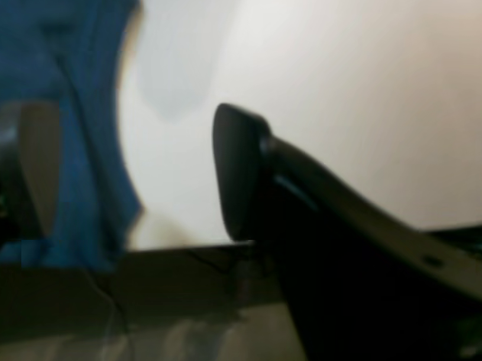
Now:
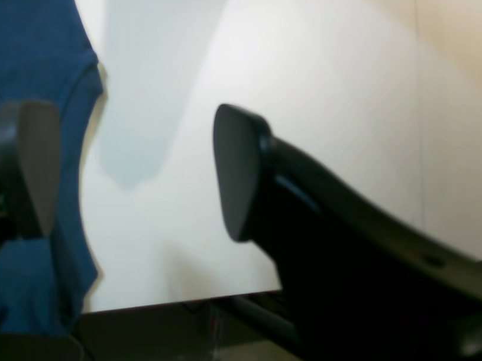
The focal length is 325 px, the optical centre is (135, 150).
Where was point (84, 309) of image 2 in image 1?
[128, 246]
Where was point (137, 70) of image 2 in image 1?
out of view
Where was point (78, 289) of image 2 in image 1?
[120, 221]
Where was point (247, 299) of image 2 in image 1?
hidden
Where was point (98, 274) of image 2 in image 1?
[140, 209]
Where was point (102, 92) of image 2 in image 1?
[137, 4]
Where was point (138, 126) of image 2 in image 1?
[181, 44]
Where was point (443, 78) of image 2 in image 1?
out of view
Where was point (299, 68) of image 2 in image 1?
out of view
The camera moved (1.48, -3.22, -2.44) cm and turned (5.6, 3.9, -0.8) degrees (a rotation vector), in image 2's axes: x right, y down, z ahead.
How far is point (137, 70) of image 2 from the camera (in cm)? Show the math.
Same point in image 1: out of view, so can't triangulate
Estimated depth ≈ 26.2 cm
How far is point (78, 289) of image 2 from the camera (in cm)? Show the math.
Same point in image 1: (120, 221)
Lens distortion: small
With the camera's turn undone = (120, 221) rotated by (-5.6, -3.9, 0.8) degrees = (96, 255)
Parallax in y = 255 - 289 = -34 px
Pixels from centre = 255 - 150 = 105 px
Depth = (focal length × move down - pixels from centre × move ahead) / parallax = (325 × (-3.22) - 105 × (-2.44)) / (-34) = (-1046.5 - (-256.2)) / (-34) = -790.3 / (-34) = 23.2 cm
